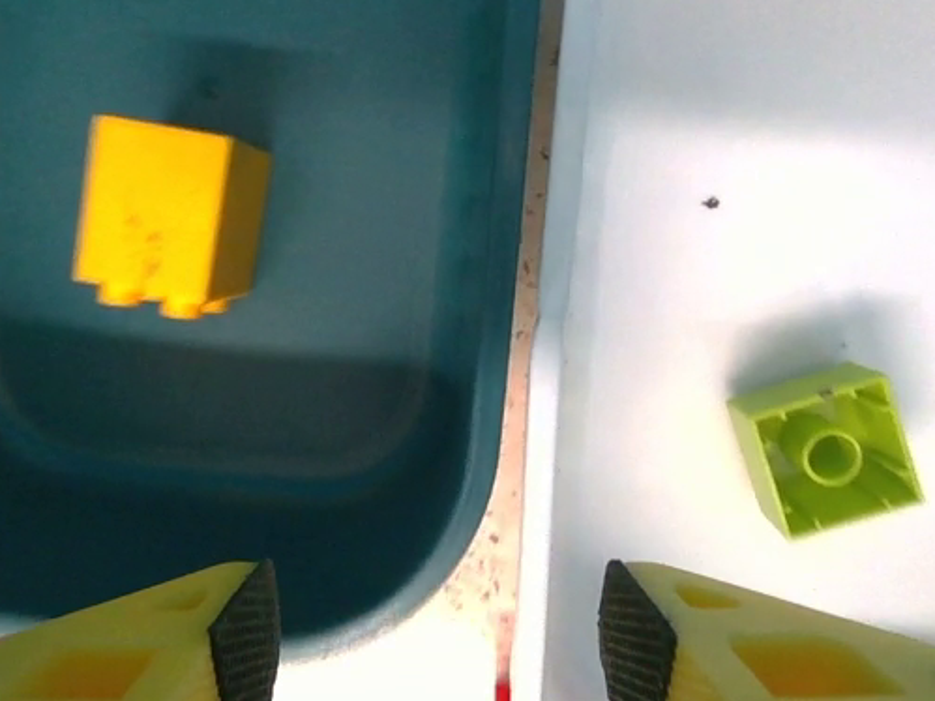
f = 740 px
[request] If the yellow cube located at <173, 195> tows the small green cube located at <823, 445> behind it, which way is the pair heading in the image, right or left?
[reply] Left.
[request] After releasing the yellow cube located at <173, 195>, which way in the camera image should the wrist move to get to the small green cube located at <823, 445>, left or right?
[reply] Right.
